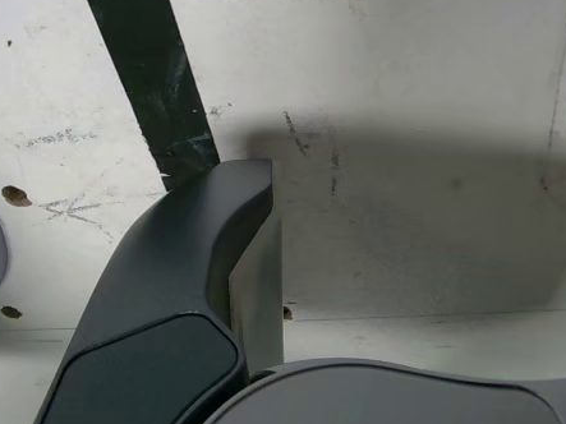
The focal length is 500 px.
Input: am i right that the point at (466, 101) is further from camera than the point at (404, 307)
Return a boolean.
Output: false
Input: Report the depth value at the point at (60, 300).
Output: 19.5 cm
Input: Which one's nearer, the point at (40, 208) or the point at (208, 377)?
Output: the point at (208, 377)
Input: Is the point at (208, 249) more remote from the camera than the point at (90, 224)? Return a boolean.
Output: false
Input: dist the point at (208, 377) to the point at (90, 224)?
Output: 11.5 cm
